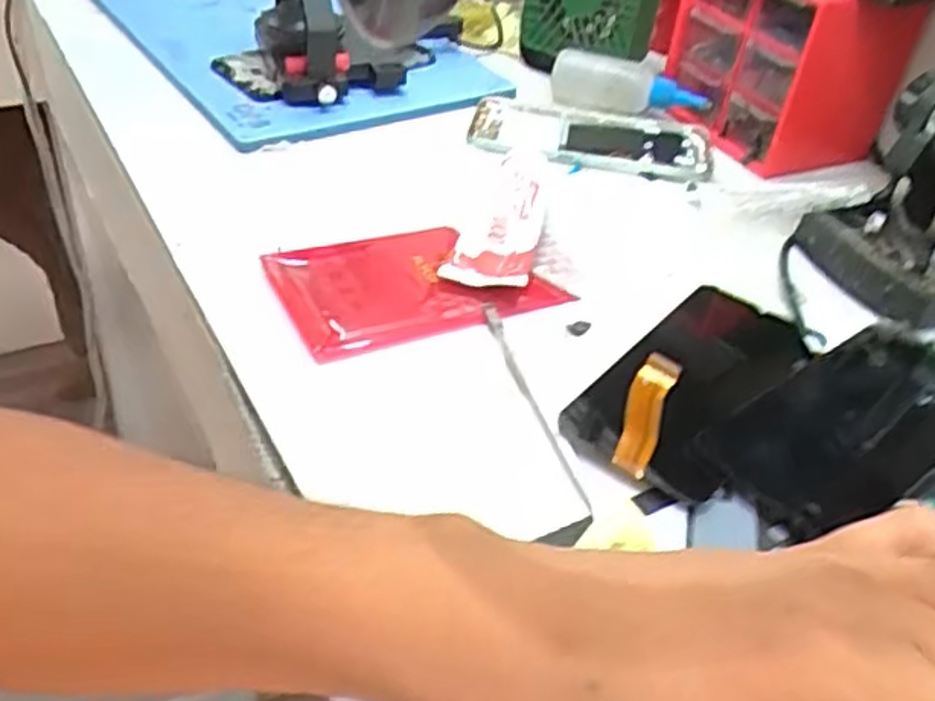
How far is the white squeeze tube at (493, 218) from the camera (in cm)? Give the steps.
Opposite edges: (518, 149), (479, 287)
Actual size: about 8.0 cm
Apparent size = sqrt((518 - 479)^2 + (287 - 149)^2) = 143 px
Focal length: about 870 px
Distance = focal length * actual size / apparent size = 870 * 8.0 / 143 = 48.7 cm
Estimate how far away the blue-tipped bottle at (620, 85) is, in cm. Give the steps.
Opposite edges: (550, 74), (711, 106)
Actual size: about 12.1 cm
Apparent size = sqrt((711 - 550)^2 + (106 - 74)^2) = 164 px
Distance = focal length * actual size / apparent size = 870 * 12.1 / 164 = 64.2 cm
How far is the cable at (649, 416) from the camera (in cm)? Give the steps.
Opposite edges: (663, 356), (624, 472)
Actual size: about 4.9 cm
Apparent size = sqrt((663 - 624)^2 + (472 - 356)^2) = 122 px
Distance = focal length * actual size / apparent size = 870 * 4.9 / 122 = 34.9 cm
